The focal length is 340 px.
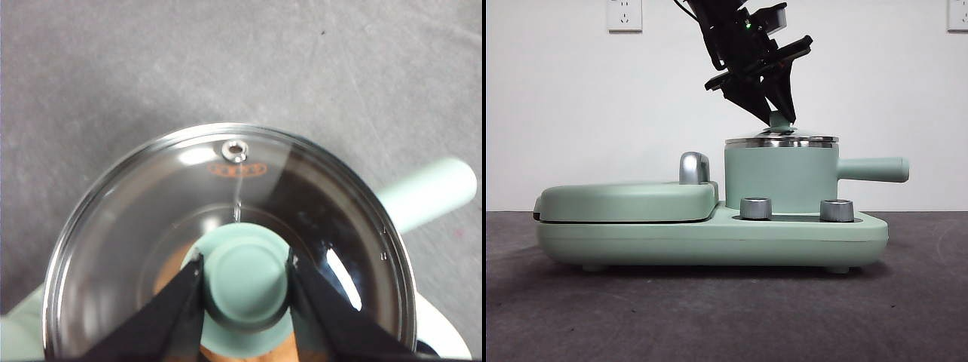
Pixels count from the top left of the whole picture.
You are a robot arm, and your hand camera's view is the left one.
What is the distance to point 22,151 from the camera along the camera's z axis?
316mm

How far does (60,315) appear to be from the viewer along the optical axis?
138 millimetres

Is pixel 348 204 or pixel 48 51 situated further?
pixel 48 51

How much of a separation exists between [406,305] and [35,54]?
0.40 m

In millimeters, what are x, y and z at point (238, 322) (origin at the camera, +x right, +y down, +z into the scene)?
(-2, 42, 103)

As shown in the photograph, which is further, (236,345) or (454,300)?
(454,300)

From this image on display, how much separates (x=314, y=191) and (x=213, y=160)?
0.06 m

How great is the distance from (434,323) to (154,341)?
0.764ft

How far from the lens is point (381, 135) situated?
1.174 feet

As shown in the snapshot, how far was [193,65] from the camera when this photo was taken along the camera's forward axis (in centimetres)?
36.6

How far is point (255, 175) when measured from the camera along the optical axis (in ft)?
0.58

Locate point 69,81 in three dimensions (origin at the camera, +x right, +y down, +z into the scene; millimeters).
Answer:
(-179, -100, 346)

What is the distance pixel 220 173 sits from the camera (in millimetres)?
177

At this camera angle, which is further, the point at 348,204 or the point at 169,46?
the point at 169,46

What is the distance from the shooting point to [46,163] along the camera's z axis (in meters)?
0.31

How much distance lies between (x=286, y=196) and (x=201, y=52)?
0.25 m

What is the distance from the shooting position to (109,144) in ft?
1.07

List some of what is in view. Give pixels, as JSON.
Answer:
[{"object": "glass", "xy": [172, 268]}]
